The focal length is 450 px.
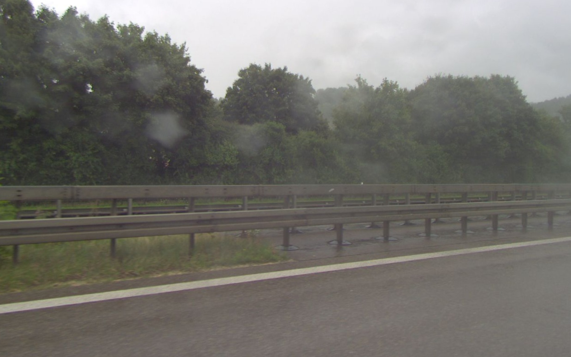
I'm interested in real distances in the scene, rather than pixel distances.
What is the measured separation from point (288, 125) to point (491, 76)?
88.9 ft

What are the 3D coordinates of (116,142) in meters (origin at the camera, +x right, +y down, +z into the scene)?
(-11.45, -2.32, 29.74)

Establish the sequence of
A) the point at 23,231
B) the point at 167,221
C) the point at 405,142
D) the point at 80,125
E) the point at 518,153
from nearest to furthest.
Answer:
the point at 23,231
the point at 167,221
the point at 80,125
the point at 405,142
the point at 518,153

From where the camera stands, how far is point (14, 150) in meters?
25.7

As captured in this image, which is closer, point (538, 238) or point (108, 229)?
point (108, 229)

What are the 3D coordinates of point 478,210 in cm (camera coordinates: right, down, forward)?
(457, 72, 1133)

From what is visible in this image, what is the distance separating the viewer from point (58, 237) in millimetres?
5852

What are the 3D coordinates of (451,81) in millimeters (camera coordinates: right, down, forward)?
(17497, -9971, 49709)

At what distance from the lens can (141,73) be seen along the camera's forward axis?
93.7ft

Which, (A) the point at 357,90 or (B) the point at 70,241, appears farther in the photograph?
(A) the point at 357,90

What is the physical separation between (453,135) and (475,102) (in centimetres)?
412

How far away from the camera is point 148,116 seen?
2800cm

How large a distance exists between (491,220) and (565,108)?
6668 centimetres

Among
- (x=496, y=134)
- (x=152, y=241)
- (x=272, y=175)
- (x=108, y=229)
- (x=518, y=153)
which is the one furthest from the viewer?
(x=518, y=153)

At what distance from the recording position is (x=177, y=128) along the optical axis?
3181 centimetres

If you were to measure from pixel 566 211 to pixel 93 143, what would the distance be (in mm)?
24620

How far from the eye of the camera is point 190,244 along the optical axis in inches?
290

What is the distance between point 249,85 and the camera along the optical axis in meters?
42.6

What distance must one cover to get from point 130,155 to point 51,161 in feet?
16.1

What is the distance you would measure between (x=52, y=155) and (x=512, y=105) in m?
47.8

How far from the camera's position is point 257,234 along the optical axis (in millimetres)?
8031

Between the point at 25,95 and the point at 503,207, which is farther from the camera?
the point at 25,95

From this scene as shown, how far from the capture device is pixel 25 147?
85.7 ft
